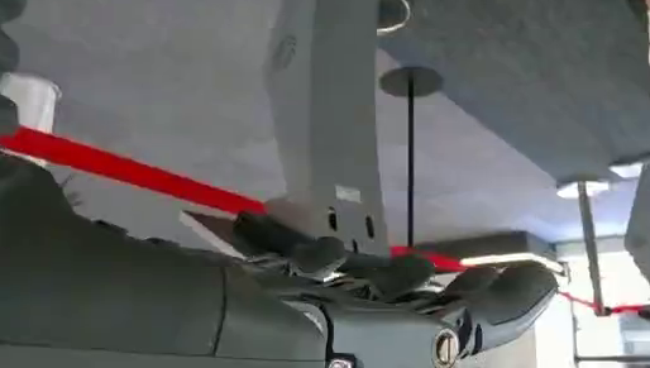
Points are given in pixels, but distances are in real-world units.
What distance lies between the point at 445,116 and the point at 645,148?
4.011 ft

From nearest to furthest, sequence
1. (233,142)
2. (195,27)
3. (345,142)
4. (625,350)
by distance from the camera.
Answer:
1. (345,142)
2. (195,27)
3. (233,142)
4. (625,350)

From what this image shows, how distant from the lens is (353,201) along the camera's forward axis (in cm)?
114.1

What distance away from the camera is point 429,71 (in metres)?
2.31

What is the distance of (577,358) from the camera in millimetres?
4744

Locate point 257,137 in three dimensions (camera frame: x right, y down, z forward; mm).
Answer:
(-376, -272, 3181)

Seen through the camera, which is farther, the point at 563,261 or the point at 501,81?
the point at 563,261

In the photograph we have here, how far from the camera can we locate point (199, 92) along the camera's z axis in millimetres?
2697

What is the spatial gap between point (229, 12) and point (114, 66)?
752 millimetres

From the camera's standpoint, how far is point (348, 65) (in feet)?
4.10

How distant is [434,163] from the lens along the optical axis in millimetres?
3365

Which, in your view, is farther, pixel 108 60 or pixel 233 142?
pixel 233 142

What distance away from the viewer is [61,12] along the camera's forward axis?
7.011 feet

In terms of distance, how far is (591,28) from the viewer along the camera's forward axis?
1.91 meters

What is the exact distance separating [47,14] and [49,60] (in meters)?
0.39

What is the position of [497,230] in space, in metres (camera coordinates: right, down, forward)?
(1.581, 0.427, 4.892)

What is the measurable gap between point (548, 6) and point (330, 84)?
1070 mm

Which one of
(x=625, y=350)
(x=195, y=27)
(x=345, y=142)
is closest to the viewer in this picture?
(x=345, y=142)

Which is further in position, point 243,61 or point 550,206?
point 550,206

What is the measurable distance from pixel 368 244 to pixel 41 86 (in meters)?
2.18

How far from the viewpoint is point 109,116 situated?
10.048 feet

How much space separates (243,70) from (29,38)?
86.1 cm

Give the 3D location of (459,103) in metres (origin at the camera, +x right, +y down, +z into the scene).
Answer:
(0.654, -0.392, 2.580)
